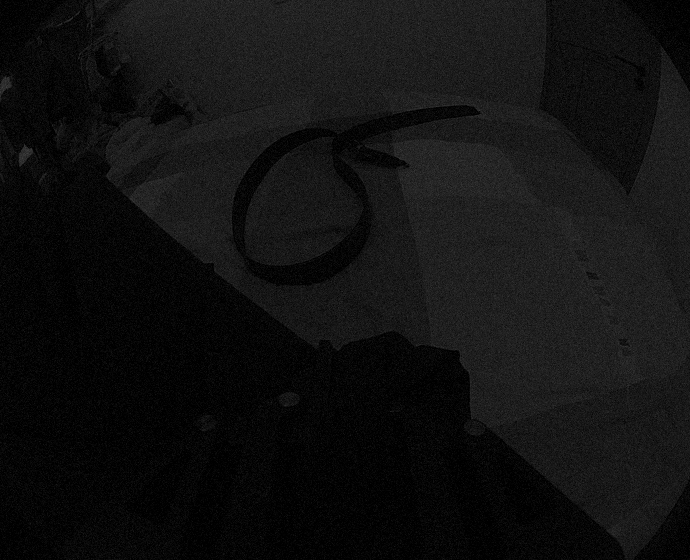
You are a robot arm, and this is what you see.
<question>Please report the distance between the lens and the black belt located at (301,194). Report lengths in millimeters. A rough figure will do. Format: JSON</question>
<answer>{"value_mm": 335}</answer>
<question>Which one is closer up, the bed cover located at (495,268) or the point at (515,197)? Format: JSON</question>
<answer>{"value": "bed cover located at (495,268)"}</answer>
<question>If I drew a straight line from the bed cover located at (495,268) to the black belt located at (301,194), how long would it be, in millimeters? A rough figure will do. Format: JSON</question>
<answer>{"value_mm": 252}</answer>
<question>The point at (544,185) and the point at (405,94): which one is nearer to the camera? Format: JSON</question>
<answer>{"value": "point at (544,185)"}</answer>
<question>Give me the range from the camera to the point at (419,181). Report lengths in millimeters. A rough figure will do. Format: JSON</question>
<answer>{"value_mm": 307}</answer>
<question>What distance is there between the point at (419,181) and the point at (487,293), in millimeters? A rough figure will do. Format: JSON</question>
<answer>{"value_mm": 176}</answer>
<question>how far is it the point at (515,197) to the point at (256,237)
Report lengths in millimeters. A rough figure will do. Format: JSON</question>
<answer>{"value_mm": 325}</answer>
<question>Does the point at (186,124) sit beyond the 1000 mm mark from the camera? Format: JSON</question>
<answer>{"value": true}</answer>
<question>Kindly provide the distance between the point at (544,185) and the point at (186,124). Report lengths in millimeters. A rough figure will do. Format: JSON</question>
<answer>{"value_mm": 1982}</answer>
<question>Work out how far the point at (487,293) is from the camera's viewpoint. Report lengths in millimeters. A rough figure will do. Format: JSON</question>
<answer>{"value_mm": 205}</answer>
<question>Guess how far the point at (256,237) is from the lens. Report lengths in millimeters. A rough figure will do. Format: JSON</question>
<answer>{"value_mm": 298}</answer>
